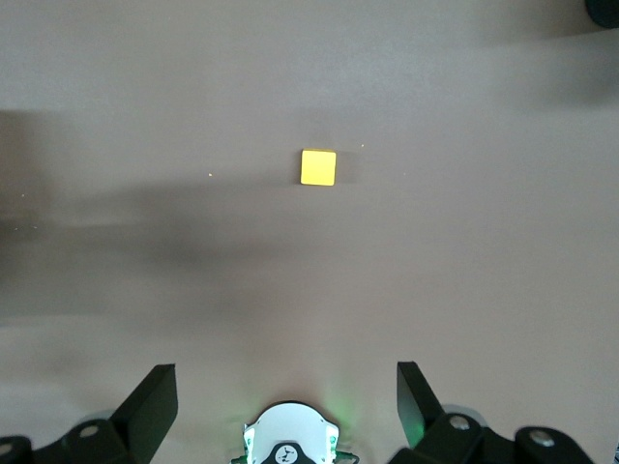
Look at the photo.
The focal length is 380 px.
### How far left or right should I steer the arm to line up with the yellow block, in centimetres?
right: 2.2 centimetres

### Up or down, and how much, to bring the fingers in line with the yellow block in the wrist camera picture, in centimetres?
up: 12.0 centimetres

### How deep is the yellow block relative to the fingertips, in the gripper's pointing direction, in centimetres?
~41.1 centimetres

